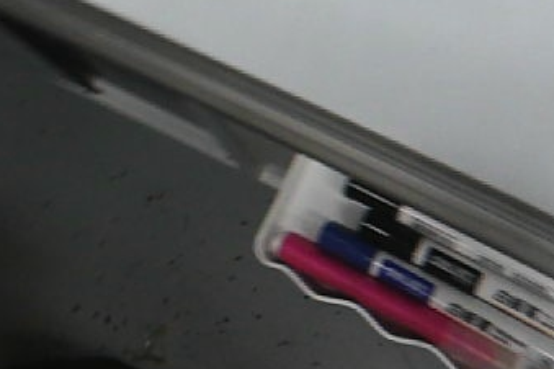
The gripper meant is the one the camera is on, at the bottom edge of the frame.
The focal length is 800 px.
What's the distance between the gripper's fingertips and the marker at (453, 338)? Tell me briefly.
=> Looks like 289 millimetres.
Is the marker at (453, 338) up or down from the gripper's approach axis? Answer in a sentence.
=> You'd move down.
